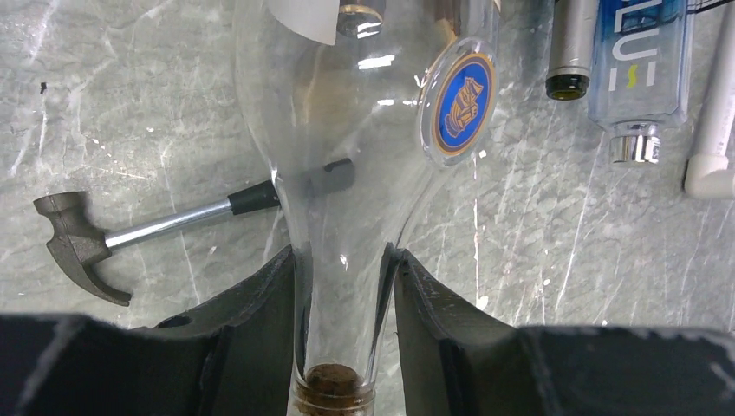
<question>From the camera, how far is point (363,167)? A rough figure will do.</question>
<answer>The depth of point (363,167) is 11 cm.</answer>
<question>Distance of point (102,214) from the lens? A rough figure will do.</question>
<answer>Point (102,214) appears at a camera distance of 20 cm.</answer>
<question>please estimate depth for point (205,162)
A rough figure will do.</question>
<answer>From the lens, point (205,162) is about 22 cm away.</answer>
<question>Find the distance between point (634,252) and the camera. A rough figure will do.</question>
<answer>By my estimate, point (634,252) is 41 cm from the camera.</answer>
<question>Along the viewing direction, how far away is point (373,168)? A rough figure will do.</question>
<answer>The range from the camera to point (373,168) is 11 cm.</answer>
